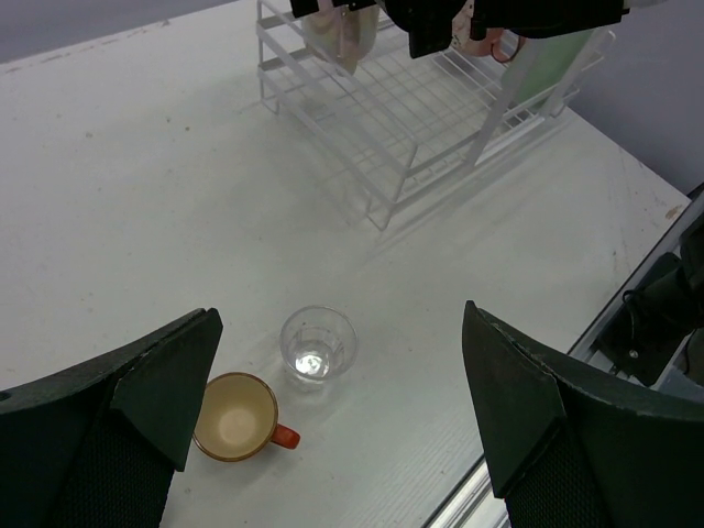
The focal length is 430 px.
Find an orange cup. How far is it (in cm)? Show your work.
Location: (238, 418)
Edges: (232, 373), (251, 456)
Size in the image = sqrt((251 - 232)^2 + (456 - 373)^2) = 85 px
Actual size: about 6.3 cm
Depth = focal length * actual size / size in the image = 430 * 6.3 / 85 = 31.9 cm
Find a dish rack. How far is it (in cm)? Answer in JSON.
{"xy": [411, 125], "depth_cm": 60.1}
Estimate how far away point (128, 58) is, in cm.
56.4
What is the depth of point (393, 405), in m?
0.401
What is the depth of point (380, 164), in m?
0.552
